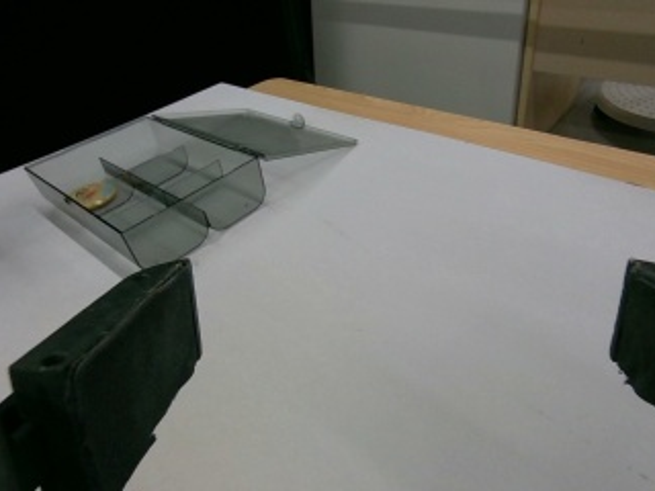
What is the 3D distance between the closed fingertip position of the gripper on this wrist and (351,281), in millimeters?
191

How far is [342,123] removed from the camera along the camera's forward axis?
0.501 metres

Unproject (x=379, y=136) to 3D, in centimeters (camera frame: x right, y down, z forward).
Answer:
(5.6, -11.5, 46.5)

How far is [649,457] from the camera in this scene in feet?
0.604

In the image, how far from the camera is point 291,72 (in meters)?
1.497

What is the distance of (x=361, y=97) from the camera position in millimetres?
611

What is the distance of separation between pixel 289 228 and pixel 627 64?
1.220 meters

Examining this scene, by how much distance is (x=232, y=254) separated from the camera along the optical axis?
0.343 m

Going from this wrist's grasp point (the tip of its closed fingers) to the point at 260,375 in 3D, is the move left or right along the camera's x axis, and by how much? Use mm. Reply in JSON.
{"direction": "left", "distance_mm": 55}

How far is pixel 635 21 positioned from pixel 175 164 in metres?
1.203

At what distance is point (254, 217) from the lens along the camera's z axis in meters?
0.379

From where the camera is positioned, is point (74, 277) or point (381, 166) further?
point (381, 166)

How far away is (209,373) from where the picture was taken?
260 mm

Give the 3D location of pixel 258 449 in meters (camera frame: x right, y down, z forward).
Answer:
(-0.033, 0.099, 0.219)

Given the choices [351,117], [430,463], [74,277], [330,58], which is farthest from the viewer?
[330,58]

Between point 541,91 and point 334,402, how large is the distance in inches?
57.98

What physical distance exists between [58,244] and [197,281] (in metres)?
0.150

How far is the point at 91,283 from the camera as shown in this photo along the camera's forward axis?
0.342m

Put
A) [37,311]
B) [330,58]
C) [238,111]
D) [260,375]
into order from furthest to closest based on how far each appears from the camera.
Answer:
1. [330,58]
2. [238,111]
3. [37,311]
4. [260,375]

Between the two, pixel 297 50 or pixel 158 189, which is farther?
pixel 297 50

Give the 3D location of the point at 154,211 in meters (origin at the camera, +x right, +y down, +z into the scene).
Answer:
(-0.149, -0.029, 0.399)

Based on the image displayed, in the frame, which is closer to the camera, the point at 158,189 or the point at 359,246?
the point at 359,246

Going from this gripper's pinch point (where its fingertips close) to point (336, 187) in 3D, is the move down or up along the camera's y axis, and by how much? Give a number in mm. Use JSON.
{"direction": "up", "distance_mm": 59}

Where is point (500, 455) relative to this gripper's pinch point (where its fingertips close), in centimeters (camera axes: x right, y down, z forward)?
(6.1, 8.9, 8.5)

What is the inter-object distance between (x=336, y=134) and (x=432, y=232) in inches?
7.68

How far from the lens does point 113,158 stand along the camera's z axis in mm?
463

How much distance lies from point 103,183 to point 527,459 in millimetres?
435
